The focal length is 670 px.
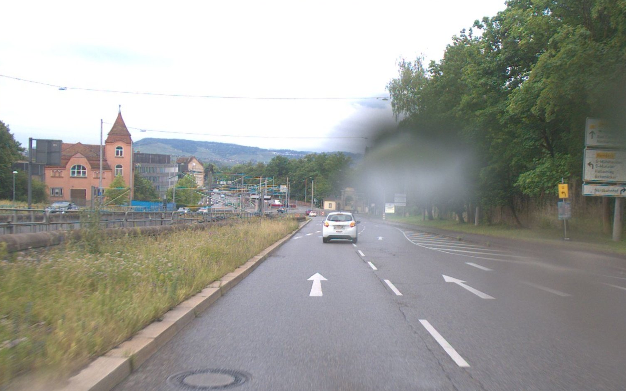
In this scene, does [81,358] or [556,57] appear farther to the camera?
[556,57]

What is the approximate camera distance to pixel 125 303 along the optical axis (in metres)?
8.14

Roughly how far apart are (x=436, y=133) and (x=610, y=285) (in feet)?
155

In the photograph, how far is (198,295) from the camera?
10557 millimetres

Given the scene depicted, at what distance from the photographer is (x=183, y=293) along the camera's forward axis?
997 centimetres

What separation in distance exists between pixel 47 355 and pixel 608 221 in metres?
31.2

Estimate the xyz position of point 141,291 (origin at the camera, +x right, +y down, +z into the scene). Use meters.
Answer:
(-2.27, 1.23, 9.01)

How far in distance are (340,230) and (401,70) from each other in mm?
41618

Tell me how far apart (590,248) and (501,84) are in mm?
18287

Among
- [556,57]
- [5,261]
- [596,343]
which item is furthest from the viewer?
[556,57]

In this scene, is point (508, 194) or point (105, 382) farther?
point (508, 194)

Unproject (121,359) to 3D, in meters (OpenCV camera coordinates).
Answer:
(-1.73, 1.42, 6.12)

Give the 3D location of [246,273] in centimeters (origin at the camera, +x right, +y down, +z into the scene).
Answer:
(-153, 172, 1560)

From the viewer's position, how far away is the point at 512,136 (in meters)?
40.0

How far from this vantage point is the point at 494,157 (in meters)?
39.9

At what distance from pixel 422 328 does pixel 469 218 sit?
56.9 meters

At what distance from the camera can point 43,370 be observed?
538cm

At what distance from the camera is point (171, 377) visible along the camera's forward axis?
6.27m

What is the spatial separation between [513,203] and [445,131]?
20.4m

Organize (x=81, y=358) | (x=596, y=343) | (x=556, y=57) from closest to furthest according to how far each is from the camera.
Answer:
(x=81, y=358) < (x=596, y=343) < (x=556, y=57)

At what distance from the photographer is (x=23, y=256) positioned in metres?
10.3

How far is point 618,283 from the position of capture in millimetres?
14506

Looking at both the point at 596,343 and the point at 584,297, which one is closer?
the point at 596,343
